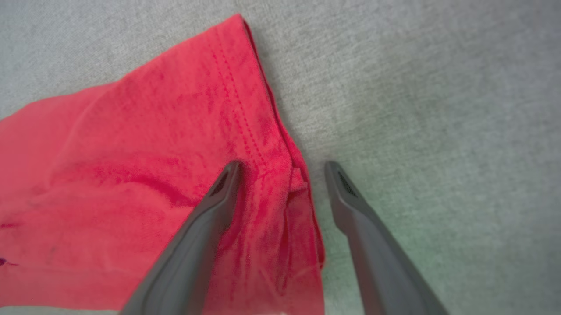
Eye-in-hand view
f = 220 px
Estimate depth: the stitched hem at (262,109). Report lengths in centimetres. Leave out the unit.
9.6
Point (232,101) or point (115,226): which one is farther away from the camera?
point (115,226)
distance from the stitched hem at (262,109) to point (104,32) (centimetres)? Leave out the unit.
11.1
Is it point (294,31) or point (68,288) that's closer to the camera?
point (294,31)
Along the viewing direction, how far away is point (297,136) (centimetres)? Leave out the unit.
9.8
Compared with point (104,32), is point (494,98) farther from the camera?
No.
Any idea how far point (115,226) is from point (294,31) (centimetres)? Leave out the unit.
14.3
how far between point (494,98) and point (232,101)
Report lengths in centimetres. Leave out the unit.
10.5
